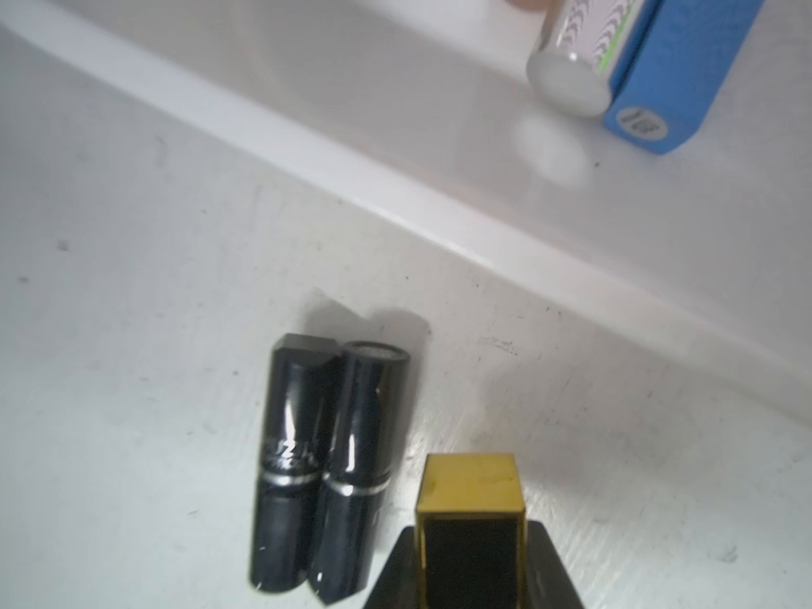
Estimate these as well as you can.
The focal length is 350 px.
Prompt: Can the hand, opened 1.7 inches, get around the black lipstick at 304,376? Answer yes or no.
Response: Yes

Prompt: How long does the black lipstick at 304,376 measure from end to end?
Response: 3.1 inches

